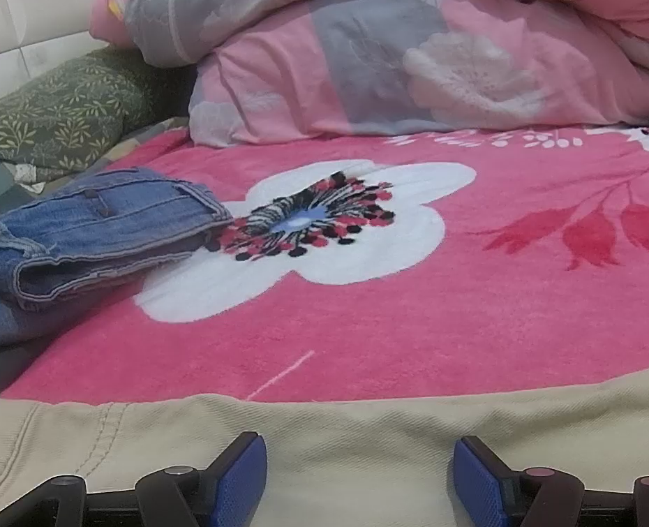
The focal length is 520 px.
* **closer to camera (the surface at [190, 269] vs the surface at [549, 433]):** The surface at [549, 433].
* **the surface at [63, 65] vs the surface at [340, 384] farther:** The surface at [63, 65].
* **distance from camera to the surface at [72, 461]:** 14 cm.
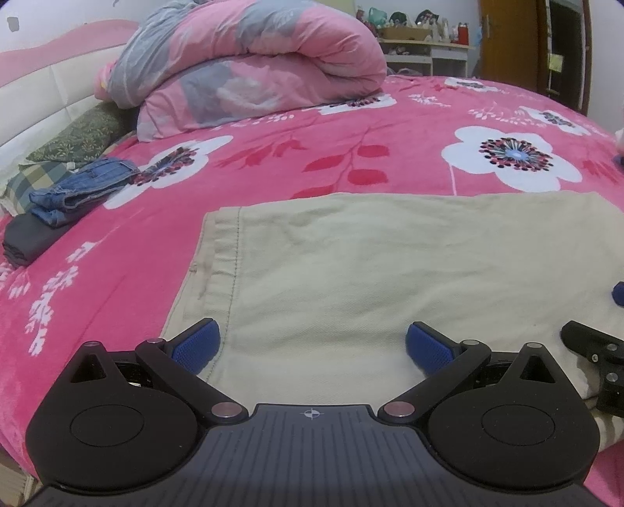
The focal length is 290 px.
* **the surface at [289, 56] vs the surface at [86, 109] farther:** The surface at [86, 109].
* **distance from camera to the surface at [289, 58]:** 57 cm.
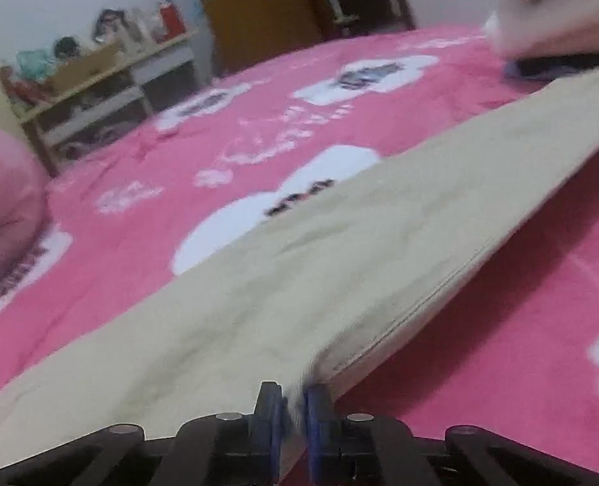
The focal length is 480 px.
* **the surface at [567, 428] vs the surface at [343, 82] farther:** The surface at [343, 82].
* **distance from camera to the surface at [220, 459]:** 9 cm.
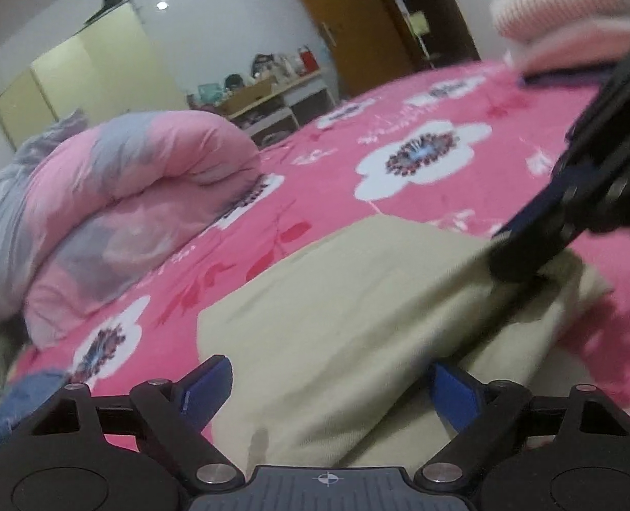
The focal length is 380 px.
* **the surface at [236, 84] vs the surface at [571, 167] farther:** The surface at [236, 84].
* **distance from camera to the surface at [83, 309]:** 69 cm.
